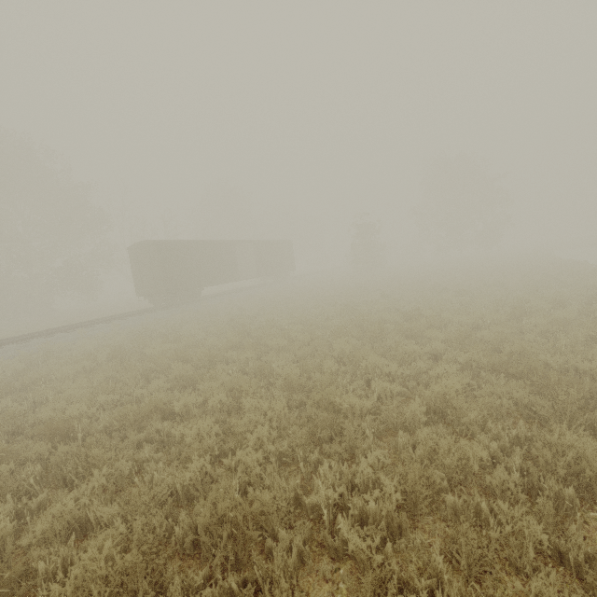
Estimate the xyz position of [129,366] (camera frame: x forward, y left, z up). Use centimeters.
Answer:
(890, 505, -202)

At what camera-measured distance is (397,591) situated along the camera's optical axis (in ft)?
8.38

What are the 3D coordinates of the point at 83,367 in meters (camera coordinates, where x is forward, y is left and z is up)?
(10.25, 7.38, -2.35)

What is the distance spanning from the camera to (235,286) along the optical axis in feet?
112

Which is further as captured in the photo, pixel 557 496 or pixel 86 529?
pixel 86 529

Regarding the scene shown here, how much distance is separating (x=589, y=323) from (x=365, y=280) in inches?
804

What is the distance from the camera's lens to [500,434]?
14.1ft

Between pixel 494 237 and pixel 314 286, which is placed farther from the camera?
pixel 494 237

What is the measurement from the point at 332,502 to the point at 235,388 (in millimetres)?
3712

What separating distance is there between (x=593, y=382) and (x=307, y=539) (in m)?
5.23

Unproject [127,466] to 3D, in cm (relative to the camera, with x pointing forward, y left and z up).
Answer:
(457, 262, -258)

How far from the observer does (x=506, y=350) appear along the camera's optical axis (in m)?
6.77

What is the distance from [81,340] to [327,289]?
15700mm

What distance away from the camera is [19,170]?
2631 cm

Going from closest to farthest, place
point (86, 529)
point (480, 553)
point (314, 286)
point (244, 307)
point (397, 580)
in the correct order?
point (397, 580)
point (480, 553)
point (86, 529)
point (244, 307)
point (314, 286)

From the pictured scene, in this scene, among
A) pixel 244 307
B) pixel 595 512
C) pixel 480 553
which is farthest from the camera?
pixel 244 307

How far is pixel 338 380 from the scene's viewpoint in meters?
6.63

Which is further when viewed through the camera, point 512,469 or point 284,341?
point 284,341

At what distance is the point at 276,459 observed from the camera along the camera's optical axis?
453 cm

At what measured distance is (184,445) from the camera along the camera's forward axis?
16.9 feet

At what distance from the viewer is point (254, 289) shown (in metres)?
29.9

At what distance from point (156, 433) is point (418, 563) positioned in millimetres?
4767
